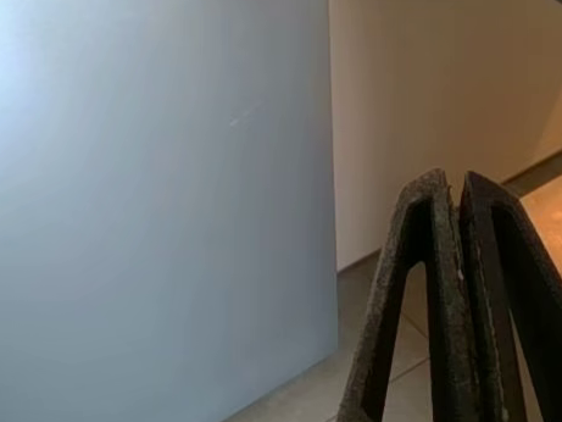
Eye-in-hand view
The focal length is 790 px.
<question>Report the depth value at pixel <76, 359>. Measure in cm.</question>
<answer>88.8</answer>
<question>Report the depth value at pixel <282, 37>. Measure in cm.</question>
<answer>78.7</answer>
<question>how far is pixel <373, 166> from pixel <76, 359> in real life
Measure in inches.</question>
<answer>18.6</answer>
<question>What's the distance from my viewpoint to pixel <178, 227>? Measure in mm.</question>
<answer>856</answer>
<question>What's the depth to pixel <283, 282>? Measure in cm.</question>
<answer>101.5</answer>
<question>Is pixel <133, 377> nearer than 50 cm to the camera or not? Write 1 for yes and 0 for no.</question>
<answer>0</answer>
